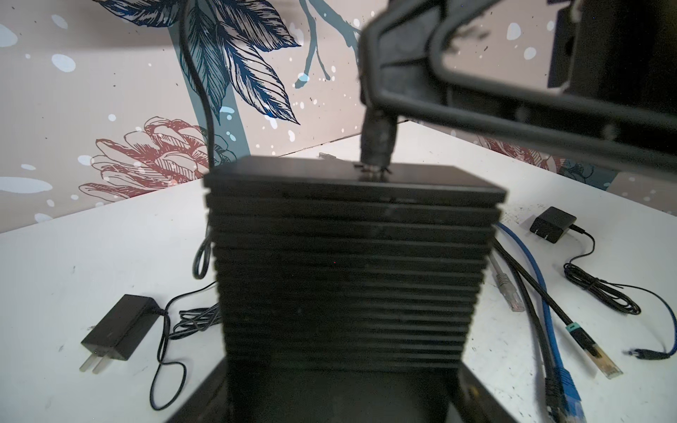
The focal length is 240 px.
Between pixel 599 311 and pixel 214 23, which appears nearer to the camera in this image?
pixel 599 311

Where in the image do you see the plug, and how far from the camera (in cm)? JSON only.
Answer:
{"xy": [553, 224], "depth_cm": 34.0}

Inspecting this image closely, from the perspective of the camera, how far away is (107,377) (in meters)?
0.214

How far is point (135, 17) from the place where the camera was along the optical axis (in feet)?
1.256

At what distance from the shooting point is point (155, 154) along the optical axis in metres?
0.471

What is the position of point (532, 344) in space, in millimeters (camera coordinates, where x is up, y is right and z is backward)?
(-129, 195, -236)

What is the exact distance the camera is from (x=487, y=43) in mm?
596

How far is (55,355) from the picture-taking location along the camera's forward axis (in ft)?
0.749

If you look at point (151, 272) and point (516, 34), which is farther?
point (516, 34)

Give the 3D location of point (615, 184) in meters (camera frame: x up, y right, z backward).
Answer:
(0.043, 0.580, -0.493)

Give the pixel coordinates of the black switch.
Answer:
(348, 274)

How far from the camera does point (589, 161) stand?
4.8 centimetres

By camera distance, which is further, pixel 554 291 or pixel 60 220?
pixel 60 220

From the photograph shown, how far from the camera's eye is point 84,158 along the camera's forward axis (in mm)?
415

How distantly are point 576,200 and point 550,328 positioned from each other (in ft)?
1.036

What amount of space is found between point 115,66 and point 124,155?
0.469ft

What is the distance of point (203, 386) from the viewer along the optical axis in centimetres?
6.8

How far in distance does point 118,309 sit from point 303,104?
0.517 m

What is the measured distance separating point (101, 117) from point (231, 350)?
54.0 centimetres
